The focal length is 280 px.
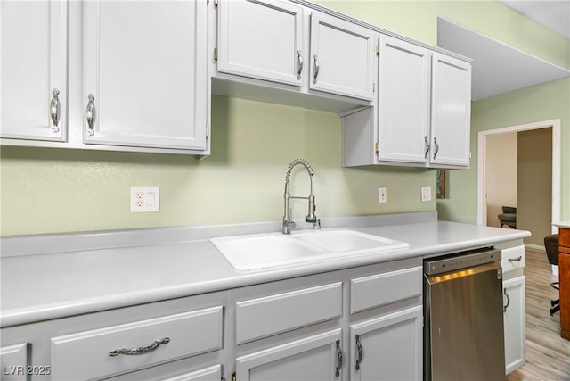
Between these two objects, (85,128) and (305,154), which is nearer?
(85,128)

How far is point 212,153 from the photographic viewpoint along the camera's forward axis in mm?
1521

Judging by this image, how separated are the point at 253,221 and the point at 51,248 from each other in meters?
0.93

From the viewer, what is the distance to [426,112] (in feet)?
6.06

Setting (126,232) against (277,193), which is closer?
(126,232)

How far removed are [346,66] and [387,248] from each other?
1.01 metres

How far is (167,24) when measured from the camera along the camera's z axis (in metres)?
1.14

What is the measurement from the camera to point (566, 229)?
2107 millimetres

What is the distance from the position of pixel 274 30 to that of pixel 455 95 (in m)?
1.43

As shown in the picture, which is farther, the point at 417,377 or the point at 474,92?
the point at 474,92

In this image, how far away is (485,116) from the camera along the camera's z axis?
4609 millimetres

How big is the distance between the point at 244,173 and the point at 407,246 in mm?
949

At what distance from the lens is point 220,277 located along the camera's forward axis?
0.91 m

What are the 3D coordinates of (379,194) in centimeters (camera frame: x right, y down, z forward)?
(72, 3, 210)

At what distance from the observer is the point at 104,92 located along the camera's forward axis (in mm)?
1044

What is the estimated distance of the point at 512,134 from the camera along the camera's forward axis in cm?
636

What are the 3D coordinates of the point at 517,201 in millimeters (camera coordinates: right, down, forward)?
(4666, 214, 5516)

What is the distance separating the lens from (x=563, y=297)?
84.5 inches

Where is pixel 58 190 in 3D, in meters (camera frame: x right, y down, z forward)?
(-1.00, 0.00, 1.21)

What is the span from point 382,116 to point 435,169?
858 mm

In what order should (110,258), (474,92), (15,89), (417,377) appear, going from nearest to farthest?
(15,89) < (110,258) < (417,377) < (474,92)

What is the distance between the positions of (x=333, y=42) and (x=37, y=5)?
1.26m

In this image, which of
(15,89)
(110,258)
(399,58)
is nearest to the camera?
(15,89)
